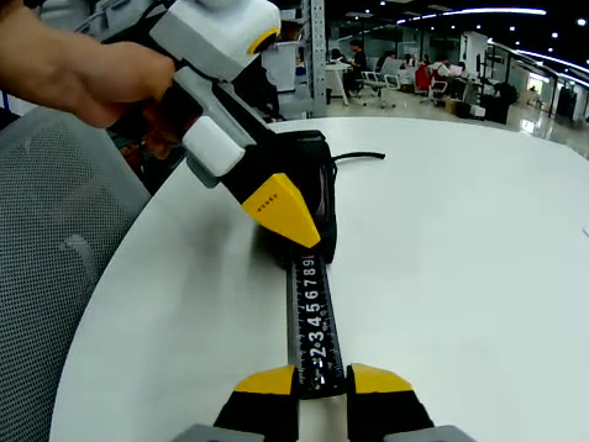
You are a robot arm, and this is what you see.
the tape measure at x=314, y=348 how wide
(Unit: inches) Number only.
1.0
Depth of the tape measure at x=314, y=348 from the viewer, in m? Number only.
0.125
